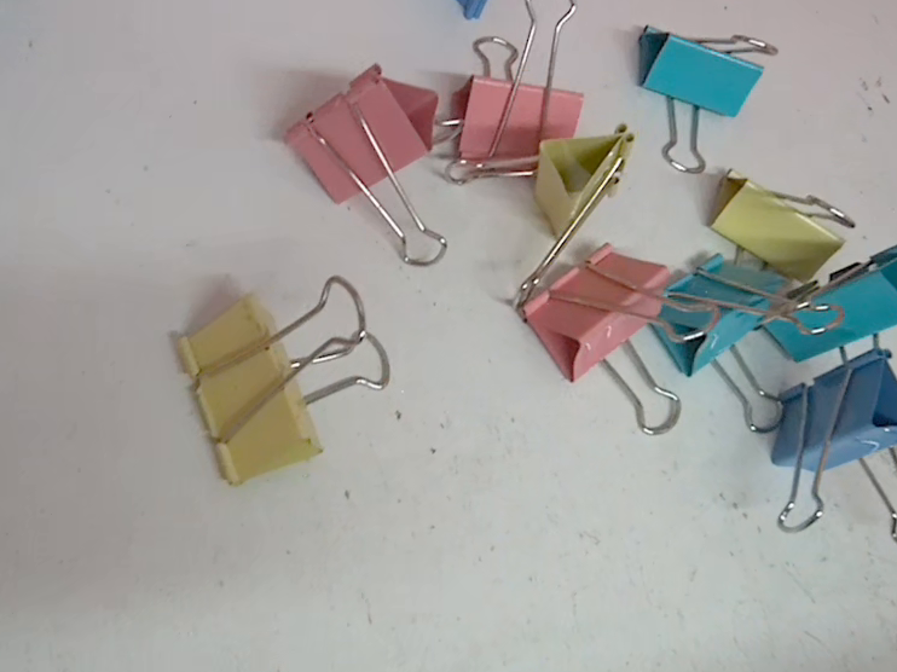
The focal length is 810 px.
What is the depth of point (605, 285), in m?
0.324
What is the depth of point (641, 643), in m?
0.288
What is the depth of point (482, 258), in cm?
33.0
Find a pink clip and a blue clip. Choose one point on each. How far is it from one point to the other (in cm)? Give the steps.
Pink clip: at (579, 313), depth ≈ 31.2 cm
Blue clip: at (869, 288), depth ≈ 31.6 cm
Gap across the image ≈ 11.5 cm
Depth gap = 31.6 - 31.2 = 0.4 cm
Total distance = √(gap across the image² + depth gap²) = √(11.5² + 0.4²) = 11.5 cm
